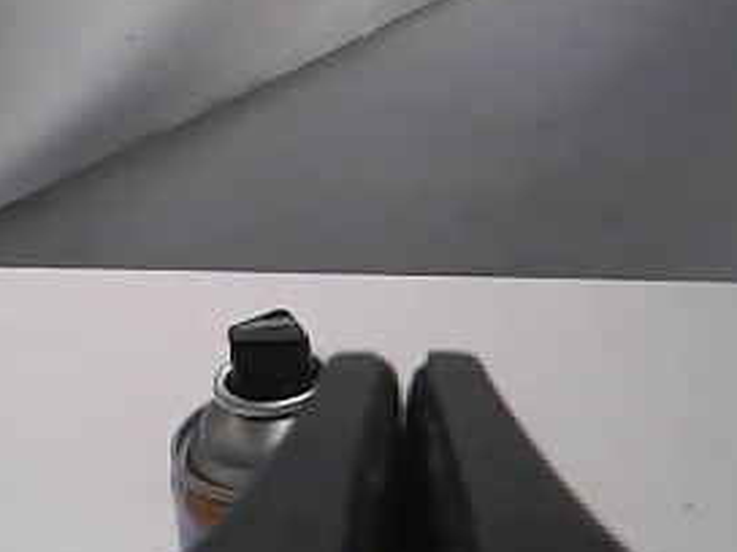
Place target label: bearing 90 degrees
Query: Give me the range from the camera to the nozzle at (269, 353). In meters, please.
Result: 0.368 metres
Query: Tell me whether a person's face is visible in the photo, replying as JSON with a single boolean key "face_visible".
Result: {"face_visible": false}
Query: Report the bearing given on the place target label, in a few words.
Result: 90 degrees
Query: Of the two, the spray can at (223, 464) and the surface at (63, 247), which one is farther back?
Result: the surface at (63, 247)
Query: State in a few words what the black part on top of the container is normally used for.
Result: Releasing the spray
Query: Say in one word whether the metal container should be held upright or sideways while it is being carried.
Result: Upright
